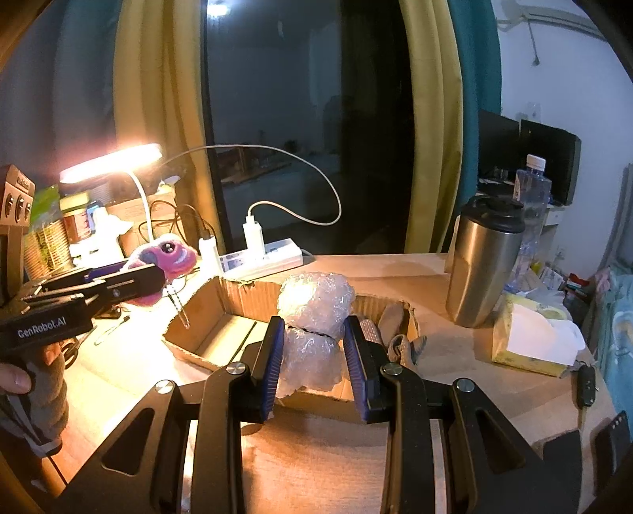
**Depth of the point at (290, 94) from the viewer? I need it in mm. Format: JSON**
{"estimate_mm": 645}

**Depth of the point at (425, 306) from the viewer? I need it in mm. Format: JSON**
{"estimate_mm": 331}

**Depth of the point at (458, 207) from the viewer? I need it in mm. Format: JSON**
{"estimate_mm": 816}

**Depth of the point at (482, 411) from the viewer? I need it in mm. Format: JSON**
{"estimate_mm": 50}

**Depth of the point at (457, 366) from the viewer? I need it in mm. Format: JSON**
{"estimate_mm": 233}

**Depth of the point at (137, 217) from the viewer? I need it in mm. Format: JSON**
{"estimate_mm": 383}

